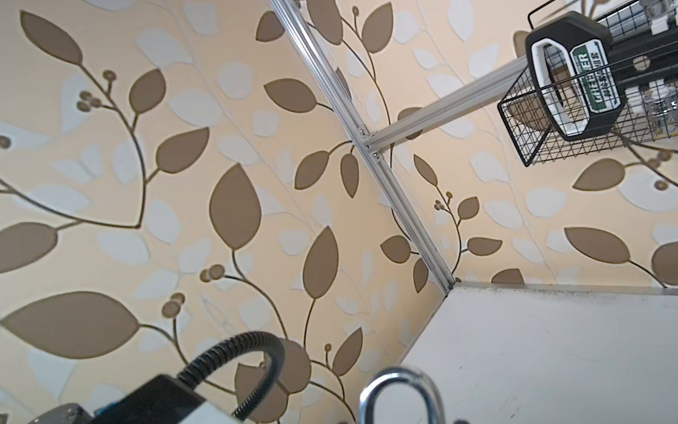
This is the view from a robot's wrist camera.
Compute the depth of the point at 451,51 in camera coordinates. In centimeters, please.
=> 61.2
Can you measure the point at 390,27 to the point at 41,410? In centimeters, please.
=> 79.7
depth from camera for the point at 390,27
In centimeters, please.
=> 68.6
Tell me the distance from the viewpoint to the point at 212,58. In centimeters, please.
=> 77.1
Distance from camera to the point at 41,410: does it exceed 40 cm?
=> yes
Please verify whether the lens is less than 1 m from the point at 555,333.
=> yes
